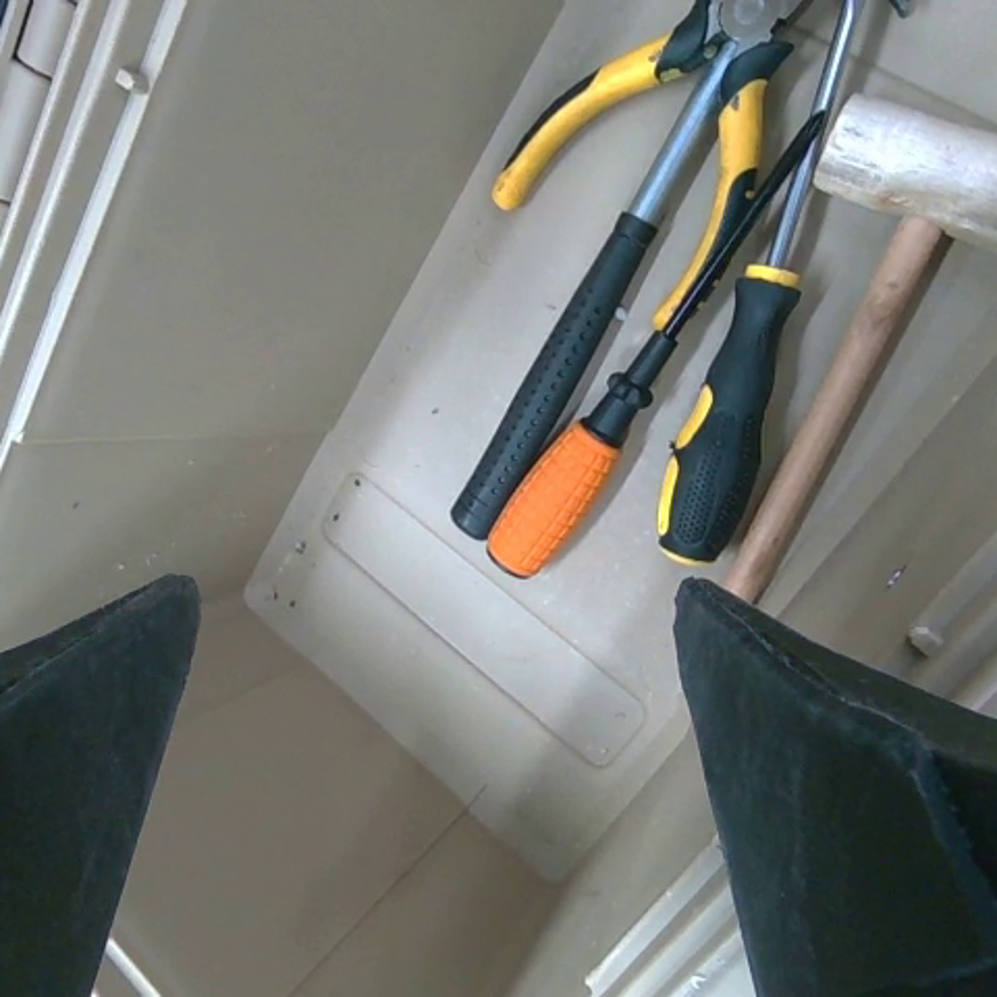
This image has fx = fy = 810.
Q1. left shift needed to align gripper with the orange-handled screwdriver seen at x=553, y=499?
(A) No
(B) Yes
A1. A

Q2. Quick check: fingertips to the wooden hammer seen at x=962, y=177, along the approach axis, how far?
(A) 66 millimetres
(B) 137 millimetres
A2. B

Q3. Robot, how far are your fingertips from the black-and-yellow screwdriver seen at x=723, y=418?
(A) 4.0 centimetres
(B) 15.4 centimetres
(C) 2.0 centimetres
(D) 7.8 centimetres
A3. B

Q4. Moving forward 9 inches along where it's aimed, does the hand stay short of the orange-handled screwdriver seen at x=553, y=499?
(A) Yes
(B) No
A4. B

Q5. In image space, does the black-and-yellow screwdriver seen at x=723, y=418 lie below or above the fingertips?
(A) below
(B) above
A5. B

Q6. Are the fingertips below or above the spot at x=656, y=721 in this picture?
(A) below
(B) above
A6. B

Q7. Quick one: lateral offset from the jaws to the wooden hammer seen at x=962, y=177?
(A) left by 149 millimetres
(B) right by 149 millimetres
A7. B

